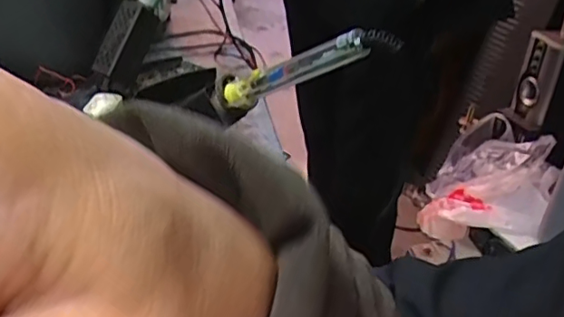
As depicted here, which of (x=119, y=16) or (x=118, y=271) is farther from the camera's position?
(x=119, y=16)

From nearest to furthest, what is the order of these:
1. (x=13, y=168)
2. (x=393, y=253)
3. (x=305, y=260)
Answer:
(x=13, y=168) < (x=305, y=260) < (x=393, y=253)

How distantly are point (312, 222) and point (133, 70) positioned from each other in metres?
0.64

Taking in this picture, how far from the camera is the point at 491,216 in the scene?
1.52 m

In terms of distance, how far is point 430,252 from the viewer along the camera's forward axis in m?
1.47

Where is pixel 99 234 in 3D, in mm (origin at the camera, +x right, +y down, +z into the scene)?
(-29, 12, 93)

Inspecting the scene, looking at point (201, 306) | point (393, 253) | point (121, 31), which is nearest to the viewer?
point (201, 306)

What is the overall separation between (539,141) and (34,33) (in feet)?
4.31

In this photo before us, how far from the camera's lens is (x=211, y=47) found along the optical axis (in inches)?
37.57

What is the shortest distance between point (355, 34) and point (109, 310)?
36.8 centimetres

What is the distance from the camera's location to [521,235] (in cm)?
148.9

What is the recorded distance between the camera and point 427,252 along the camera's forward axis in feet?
4.83

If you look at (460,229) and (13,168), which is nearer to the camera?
(13,168)

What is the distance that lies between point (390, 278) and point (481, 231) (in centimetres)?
129.4

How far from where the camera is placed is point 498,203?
5.085 feet

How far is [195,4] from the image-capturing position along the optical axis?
3.619 ft

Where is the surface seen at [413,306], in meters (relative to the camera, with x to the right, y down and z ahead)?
(0.066, 0.075, 0.291)

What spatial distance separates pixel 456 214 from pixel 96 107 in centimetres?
106.4

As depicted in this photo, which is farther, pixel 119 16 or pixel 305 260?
pixel 119 16

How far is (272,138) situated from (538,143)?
1109 mm

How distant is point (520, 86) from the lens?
1.77m

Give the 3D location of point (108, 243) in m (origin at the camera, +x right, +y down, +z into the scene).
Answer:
(-0.028, 0.014, 0.093)

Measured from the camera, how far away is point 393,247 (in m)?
1.76
